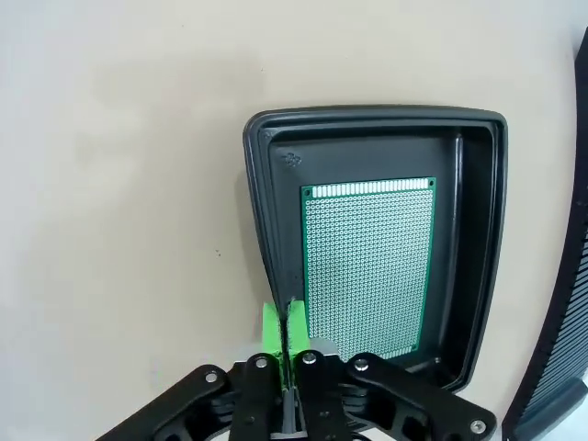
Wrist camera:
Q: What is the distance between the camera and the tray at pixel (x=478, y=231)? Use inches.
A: roughly 6.8 in
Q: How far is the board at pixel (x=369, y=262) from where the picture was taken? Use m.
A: roughly 0.178 m
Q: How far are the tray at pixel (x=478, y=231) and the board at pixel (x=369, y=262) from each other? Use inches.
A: roughly 2.7 in
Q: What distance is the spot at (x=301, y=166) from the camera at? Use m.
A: roughly 0.152 m
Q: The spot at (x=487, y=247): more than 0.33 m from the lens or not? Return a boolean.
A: false
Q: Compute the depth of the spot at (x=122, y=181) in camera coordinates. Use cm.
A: roughly 13.8 cm
